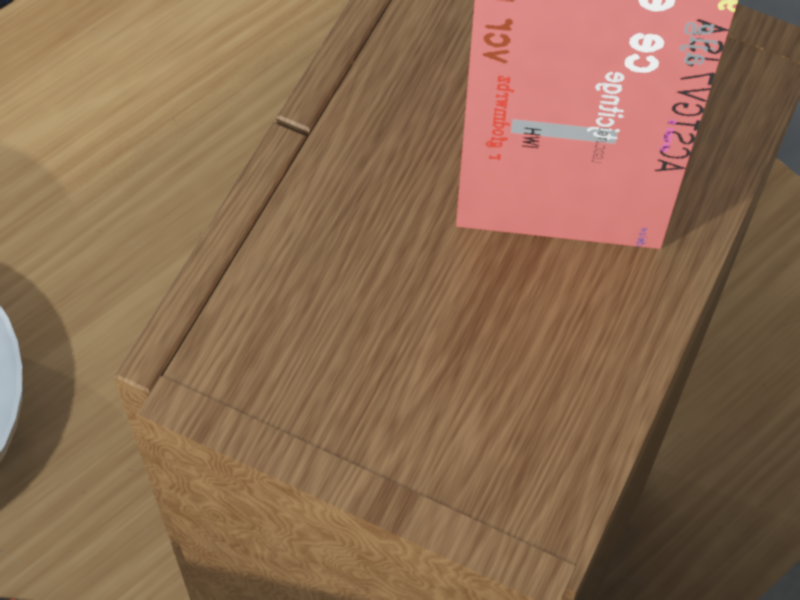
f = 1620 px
The range from the camera to the spot at (534, 249) is 575 millimeters.
In this photo, of the spot at (4, 373) and the spot at (334, 128), the one closer to the camera is the spot at (334, 128).
The spot at (1, 398) appears at a camera distance of 1009 millimeters.
The estimated distance from the spot at (14, 403) to the spot at (514, 222) is 482 millimeters.
Of the two, the spot at (14, 403) and the spot at (514, 222), the farther is the spot at (14, 403).
